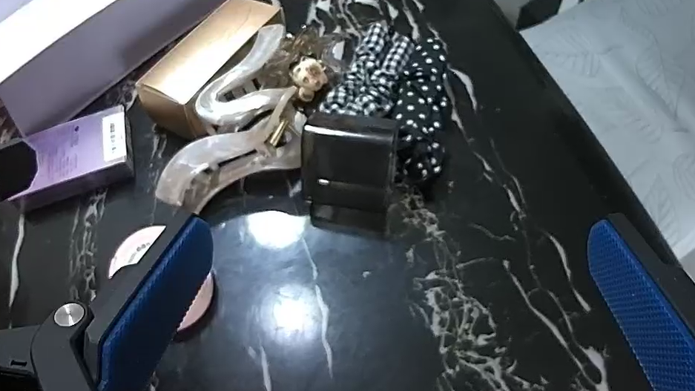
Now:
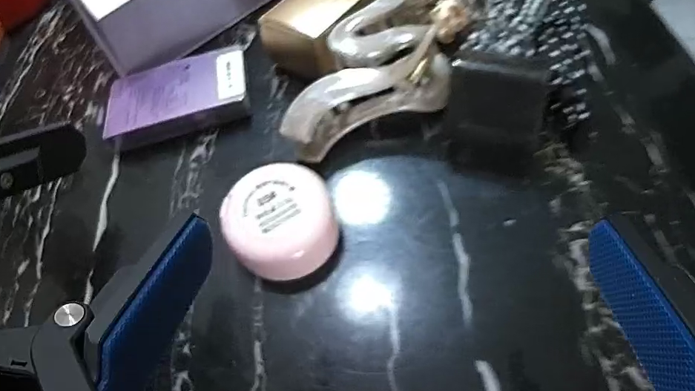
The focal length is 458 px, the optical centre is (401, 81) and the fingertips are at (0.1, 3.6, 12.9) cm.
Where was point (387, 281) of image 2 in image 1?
[259, 331]
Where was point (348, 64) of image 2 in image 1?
[214, 128]
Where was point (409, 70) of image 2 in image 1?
[268, 133]
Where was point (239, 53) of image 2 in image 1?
[122, 114]
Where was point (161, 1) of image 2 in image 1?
[50, 64]
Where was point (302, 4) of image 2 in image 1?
[172, 69]
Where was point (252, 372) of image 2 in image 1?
out of view
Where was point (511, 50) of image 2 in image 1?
[367, 107]
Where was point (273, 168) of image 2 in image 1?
[152, 230]
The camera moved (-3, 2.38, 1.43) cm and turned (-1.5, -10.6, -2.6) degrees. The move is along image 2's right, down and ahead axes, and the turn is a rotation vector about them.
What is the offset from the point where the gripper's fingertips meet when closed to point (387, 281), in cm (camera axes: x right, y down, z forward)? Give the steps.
Match in image 1: (259, 331)
Lens distortion: too large to triangulate
Estimated depth ≈ 17.4 cm
Right of the camera ≈ -0.6 cm
Down from the camera ≈ 8.1 cm
From the fingertips = (right, down, depth) − fingertips = (-0.6, 8.1, 17.4) − (0.1, 3.6, 12.9) = (-0.7, 4.5, 4.5) cm
Between the fingers? no
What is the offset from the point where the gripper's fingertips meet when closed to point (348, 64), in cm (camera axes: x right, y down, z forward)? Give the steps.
Match in image 1: (214, 128)
Lens distortion: too large to triangulate
Estimated depth ≈ 22.5 cm
Right of the camera = (x − centre x) × depth ÷ focal length = (348 − 401) × 22.5 ÷ 458 = -2.6 cm
Down from the camera = (y − centre y) × depth ÷ focal length = (64 − 81) × 22.5 ÷ 458 = -0.8 cm
From the fingertips = (right, down, depth) − fingertips = (-2.6, -0.8, 22.5) − (0.1, 3.6, 12.9) = (-2.7, -4.4, 9.6) cm
Between the fingers? no
